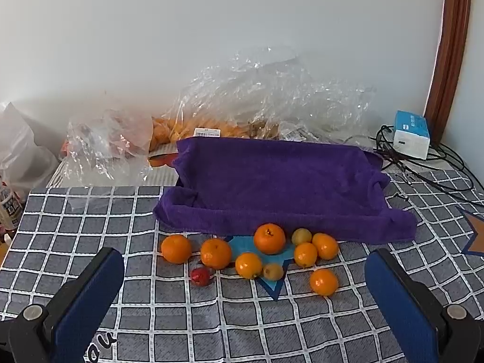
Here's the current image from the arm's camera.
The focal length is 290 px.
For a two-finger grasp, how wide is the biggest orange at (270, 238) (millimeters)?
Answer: About 41 mm
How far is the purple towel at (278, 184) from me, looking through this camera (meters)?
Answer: About 0.489 m
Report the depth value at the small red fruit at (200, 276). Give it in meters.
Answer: About 0.323 m
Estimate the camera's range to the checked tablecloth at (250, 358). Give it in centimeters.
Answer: About 25.0 cm
